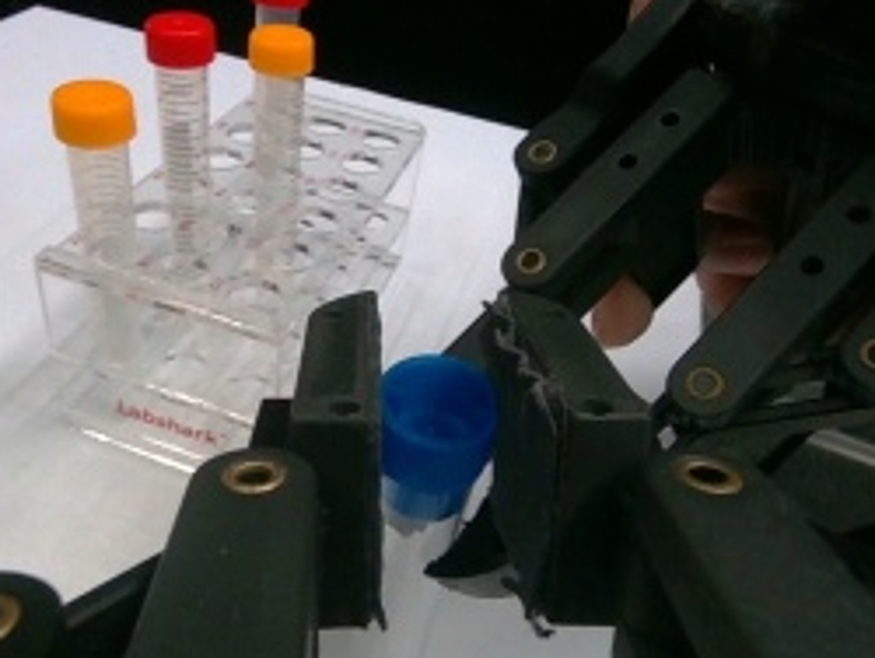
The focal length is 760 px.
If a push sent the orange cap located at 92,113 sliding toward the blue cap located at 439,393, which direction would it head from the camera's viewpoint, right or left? right
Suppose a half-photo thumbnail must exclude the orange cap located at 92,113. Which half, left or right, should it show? right
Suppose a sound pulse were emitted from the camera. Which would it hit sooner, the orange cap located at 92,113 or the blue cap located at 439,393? the blue cap
